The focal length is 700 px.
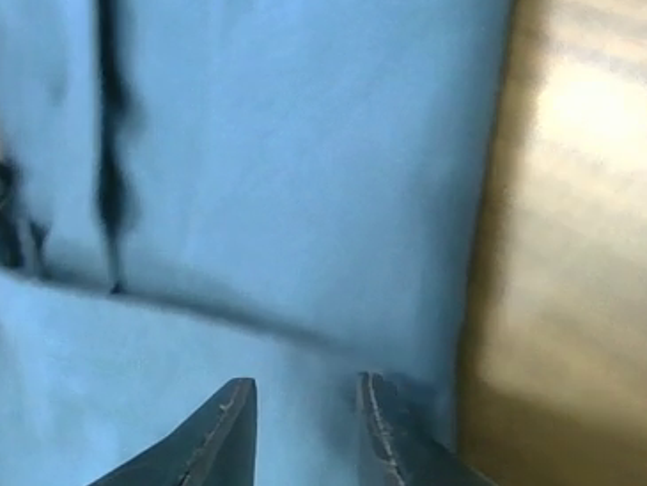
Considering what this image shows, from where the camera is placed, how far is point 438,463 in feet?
0.301

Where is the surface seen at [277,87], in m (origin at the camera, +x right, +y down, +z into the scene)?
(-0.011, -0.036, 0.168)

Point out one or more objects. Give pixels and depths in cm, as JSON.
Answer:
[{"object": "cloth", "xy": [291, 82], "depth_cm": 16.4}]

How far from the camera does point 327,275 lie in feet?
0.518

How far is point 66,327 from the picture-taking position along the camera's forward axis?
0.226 m

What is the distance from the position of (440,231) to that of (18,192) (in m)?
0.187

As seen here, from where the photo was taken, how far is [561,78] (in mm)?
127

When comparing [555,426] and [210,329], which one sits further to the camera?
[210,329]

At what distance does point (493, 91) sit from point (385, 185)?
2.8 cm

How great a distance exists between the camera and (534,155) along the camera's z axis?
0.430 feet

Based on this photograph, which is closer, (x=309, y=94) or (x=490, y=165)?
(x=490, y=165)

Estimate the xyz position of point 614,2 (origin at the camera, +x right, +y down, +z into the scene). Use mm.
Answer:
(49, -40, 120)

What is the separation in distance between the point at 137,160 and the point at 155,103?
19 mm

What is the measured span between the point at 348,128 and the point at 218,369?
2.84 inches

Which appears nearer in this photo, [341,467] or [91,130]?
[341,467]

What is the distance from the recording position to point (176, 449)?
0.099 m

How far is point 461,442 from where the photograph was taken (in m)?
0.145

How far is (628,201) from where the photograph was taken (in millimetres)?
119
